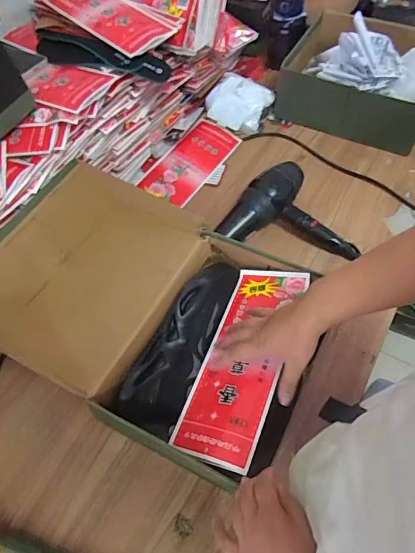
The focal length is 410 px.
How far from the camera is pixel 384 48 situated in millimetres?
808

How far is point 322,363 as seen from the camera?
2.242ft

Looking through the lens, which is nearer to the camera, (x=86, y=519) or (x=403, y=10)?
(x=86, y=519)

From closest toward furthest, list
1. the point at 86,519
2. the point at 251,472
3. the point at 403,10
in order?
the point at 251,472
the point at 86,519
the point at 403,10

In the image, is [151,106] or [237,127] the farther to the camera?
[237,127]

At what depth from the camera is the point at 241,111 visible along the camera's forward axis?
93.8 centimetres

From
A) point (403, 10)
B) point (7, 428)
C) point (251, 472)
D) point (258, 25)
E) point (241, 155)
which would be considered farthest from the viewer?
point (403, 10)

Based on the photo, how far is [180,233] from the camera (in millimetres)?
685

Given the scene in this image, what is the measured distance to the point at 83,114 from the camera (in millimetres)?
694

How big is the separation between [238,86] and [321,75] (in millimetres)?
184

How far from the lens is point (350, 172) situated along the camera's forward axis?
88.9 cm

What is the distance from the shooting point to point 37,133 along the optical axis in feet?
2.26

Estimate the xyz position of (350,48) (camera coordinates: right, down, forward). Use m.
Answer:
(0.287, -0.459, 0.825)

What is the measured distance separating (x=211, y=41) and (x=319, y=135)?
32.9cm

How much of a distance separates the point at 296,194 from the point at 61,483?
0.64m

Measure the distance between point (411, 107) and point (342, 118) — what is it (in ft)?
0.48

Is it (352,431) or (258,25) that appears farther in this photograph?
(258,25)

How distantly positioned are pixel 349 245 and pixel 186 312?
35.2 cm

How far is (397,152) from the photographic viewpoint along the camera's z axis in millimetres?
901

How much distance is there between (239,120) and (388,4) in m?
0.91

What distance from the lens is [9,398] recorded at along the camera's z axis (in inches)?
27.40

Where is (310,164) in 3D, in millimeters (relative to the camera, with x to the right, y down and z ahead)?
(227, -248, 907)

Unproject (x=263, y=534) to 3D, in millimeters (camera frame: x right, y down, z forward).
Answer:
(53, 244, 388)
